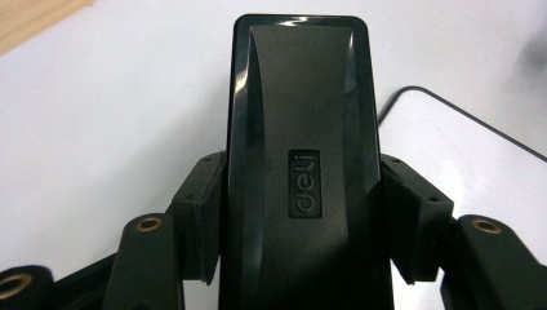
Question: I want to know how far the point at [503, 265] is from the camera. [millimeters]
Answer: 51 mm

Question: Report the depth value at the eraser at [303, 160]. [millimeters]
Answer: 79 mm

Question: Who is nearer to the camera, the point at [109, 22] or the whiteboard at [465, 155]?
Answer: the whiteboard at [465, 155]

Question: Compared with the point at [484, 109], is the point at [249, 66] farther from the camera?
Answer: no

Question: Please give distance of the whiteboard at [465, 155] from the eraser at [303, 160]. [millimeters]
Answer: 169 mm

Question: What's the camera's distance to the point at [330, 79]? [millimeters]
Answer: 86 mm

